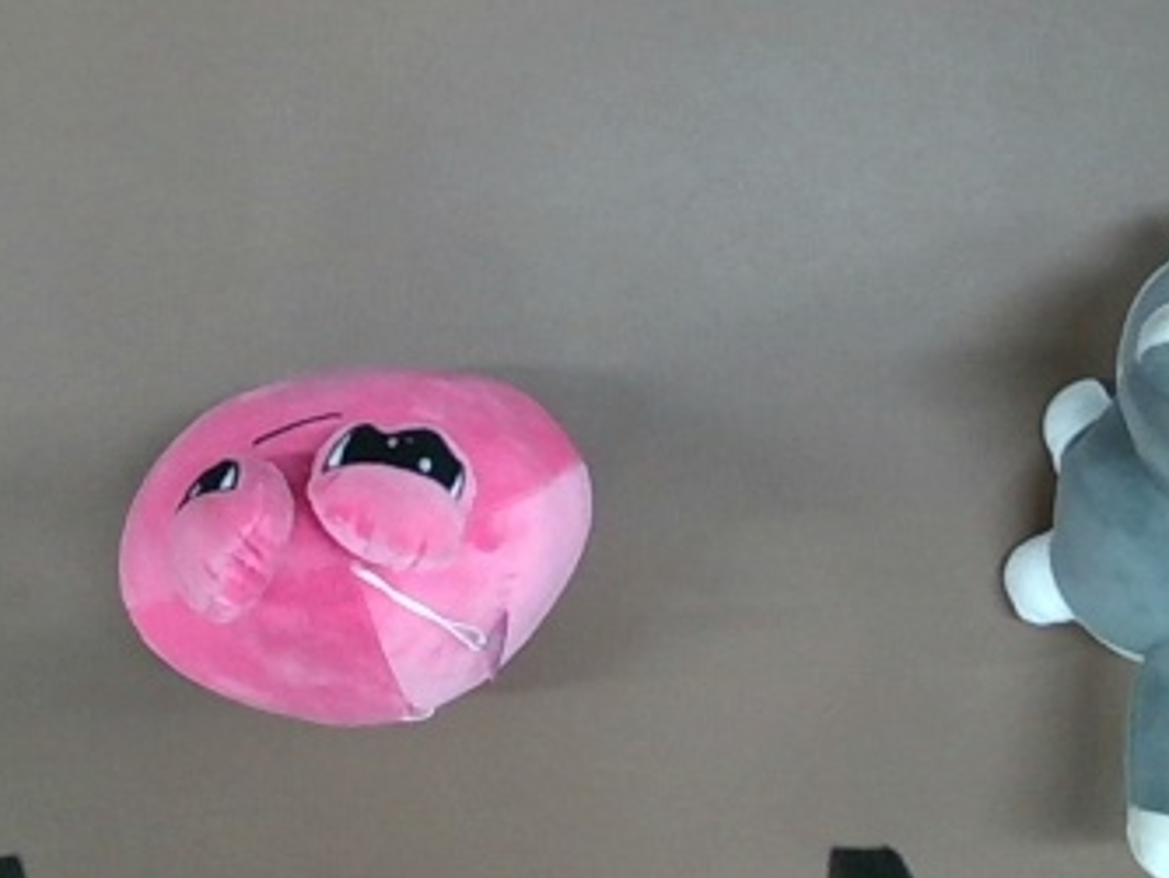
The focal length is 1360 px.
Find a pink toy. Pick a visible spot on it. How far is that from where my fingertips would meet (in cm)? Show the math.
Where the fingertips would meet: pixel (430, 876), depth: about 16.4 cm
Pink toy: pixel (351, 543), depth: about 44.9 cm
Forward = object depth - fingertip depth = 44.9 - 16.4 = 28.5 cm
Right of the fingertips: about -4.5 cm
Down from the fingertips: about -0.7 cm
Straight-line distance = sqrt(forward^2 + right^2 + down^2) = sqrt(28.5^2 + (-4.5)^2 + (-0.7)^2) = 28.9 cm
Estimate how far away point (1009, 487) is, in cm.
62.3
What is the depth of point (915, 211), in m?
0.61
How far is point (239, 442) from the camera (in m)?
0.50
